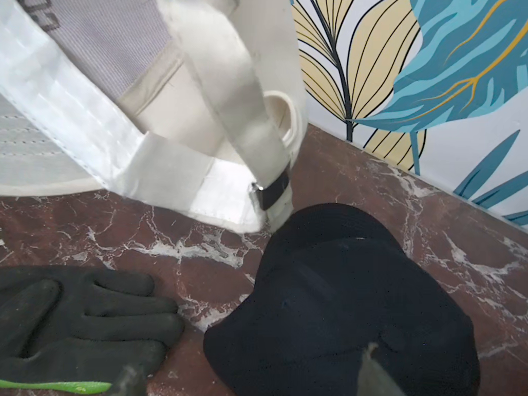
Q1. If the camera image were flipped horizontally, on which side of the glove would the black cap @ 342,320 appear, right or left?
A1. Left

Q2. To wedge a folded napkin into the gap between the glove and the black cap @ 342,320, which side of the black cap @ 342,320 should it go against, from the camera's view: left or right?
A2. Left

